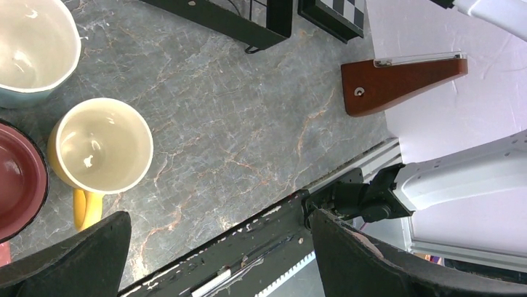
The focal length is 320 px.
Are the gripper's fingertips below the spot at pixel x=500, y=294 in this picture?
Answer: No.
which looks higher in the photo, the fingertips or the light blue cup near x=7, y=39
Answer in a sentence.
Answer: The light blue cup near x=7, y=39 is higher in the photo.
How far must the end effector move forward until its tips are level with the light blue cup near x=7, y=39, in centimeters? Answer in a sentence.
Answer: Looking down the gripper's axis, the fingertips are behind the light blue cup near x=7, y=39 by 20.1cm.
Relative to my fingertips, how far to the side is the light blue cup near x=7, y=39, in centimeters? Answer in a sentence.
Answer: The left-right offset of the light blue cup near x=7, y=39 with respect to the end effector is 19.7cm left.
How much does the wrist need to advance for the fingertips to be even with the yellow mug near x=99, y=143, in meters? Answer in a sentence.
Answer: Projected onto the approach axis, the distance from the fingertips to the yellow mug near x=99, y=143 comes to 0.169m.
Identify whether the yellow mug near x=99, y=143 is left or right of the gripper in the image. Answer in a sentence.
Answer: Compared with the jaws, the yellow mug near x=99, y=143 is off to the left.
